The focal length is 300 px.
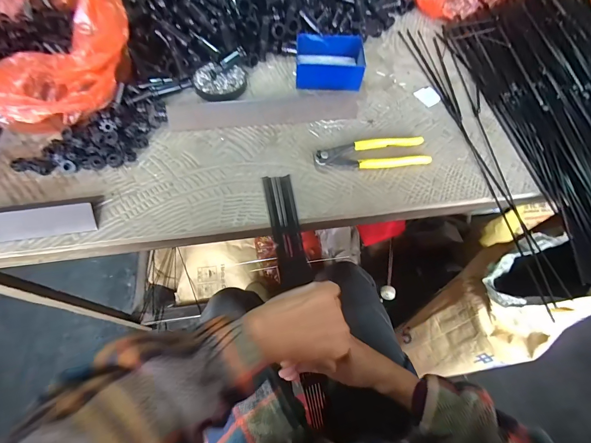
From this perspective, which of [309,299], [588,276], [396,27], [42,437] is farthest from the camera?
[396,27]

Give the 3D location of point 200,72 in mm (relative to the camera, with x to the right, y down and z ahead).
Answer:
(-156, -244, 485)

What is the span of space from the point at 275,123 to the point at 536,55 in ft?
1.487

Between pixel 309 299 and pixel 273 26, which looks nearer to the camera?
pixel 309 299

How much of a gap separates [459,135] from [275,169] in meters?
0.294

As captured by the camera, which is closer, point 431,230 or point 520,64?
point 520,64

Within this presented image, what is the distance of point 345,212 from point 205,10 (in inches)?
16.31

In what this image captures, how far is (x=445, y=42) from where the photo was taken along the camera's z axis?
1.901 feet

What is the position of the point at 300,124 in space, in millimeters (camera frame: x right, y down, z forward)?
(8, -152, 461)

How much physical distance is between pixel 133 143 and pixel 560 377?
145.9cm

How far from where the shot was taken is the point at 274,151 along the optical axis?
436 millimetres

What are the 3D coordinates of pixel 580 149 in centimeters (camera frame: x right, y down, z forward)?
(40.7, -10.4, 42.4)

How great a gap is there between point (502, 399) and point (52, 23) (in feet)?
4.880

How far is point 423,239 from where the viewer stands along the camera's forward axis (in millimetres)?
1124

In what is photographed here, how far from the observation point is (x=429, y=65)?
54.2cm

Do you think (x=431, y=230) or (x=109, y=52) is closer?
(x=109, y=52)

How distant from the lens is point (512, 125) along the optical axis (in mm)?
467

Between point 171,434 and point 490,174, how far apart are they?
18.94 inches

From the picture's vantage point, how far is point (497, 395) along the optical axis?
3.269ft

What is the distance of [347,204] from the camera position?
396 mm

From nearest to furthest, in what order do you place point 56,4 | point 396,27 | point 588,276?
1. point 588,276
2. point 56,4
3. point 396,27

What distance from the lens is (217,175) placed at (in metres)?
0.411

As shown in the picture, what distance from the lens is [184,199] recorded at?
39.2cm
